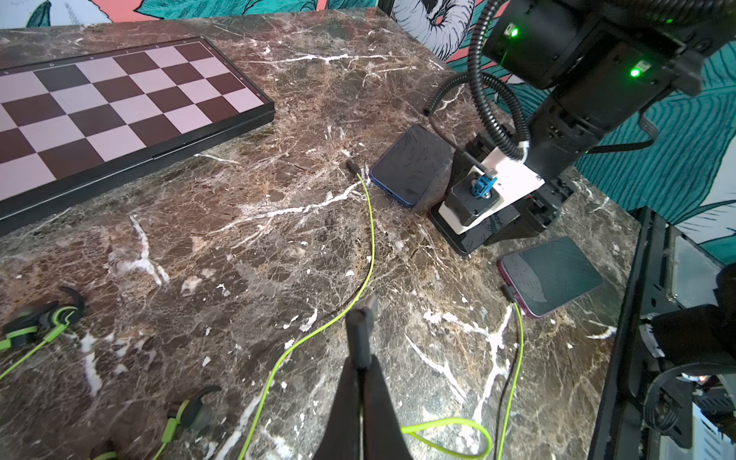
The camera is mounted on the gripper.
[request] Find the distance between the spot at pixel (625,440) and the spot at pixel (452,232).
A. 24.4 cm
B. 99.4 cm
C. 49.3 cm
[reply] A
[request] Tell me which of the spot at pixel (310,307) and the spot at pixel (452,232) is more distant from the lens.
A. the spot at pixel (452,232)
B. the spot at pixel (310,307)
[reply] A
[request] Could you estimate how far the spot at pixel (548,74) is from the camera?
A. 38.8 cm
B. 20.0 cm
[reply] B
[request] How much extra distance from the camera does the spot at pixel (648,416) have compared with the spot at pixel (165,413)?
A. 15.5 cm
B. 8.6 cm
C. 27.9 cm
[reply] B
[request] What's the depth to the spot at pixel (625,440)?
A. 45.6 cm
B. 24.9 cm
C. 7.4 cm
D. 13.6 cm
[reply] B
